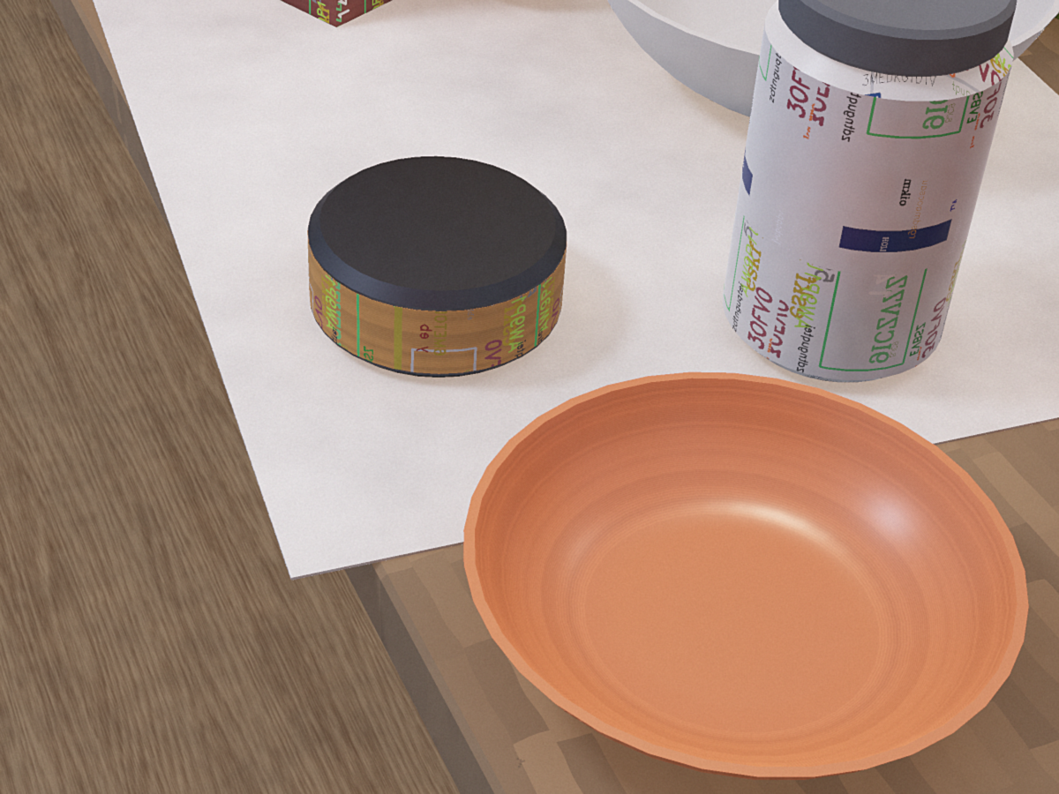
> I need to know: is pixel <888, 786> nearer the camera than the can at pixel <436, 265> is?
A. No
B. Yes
B.
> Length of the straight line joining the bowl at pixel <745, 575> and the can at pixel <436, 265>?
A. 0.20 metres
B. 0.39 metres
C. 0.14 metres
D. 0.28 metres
C.
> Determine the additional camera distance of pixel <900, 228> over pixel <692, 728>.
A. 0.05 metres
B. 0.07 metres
B.
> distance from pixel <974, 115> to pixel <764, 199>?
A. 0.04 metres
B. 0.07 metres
B.
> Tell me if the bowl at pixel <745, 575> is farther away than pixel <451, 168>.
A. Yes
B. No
B.
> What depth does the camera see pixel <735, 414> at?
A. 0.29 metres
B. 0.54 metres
B.
